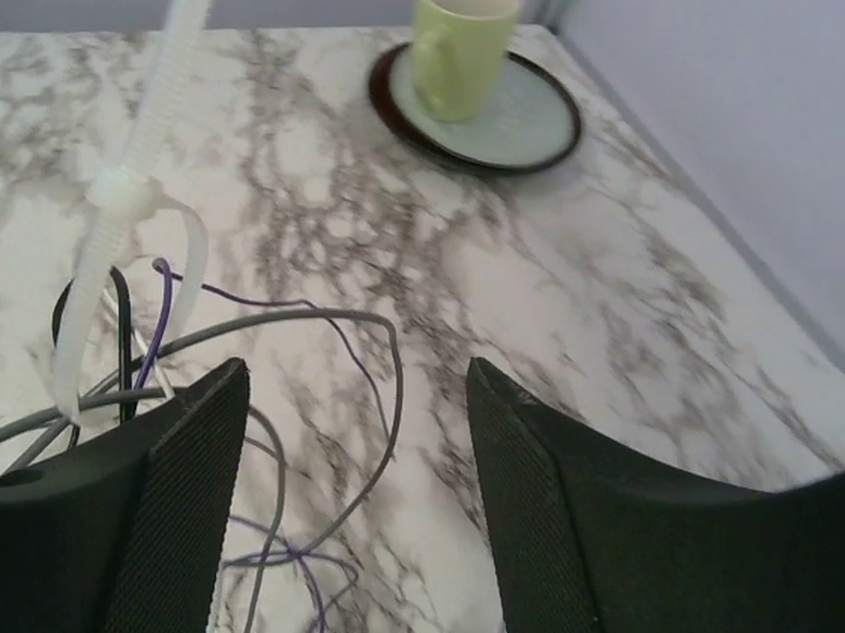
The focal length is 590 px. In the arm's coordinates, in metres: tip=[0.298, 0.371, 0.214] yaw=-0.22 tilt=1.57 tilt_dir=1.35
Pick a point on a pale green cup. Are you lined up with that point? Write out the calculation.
Pale green cup: pixel (446, 68)
Where the gripper would land if it went straight down: (302, 583)
Gap right in the picture ≈ 0.083 m
Gap up in the picture ≈ 0.363 m
Picture right, in the arm's axes = (cos(yaw), sin(yaw)) = (cos(-0.22), sin(-0.22)) = (0.976, -0.218)
Picture up, in the arm's axes = (-sin(yaw), cos(yaw)) = (0.218, 0.976)
Move = gap right · picture right + gap up · picture up = 0.083 · (0.976, -0.218) + 0.363 · (0.218, 0.976) = (0.160, 0.336) m
Target = tip + move = (0.298, 0.371) + (0.160, 0.336) = (0.458, 0.707) m
Length of the move = √(0.160² + 0.336²) = 0.372 m
Lined up (within 0.02 m)? 0.372 ≥ 0.02, so no
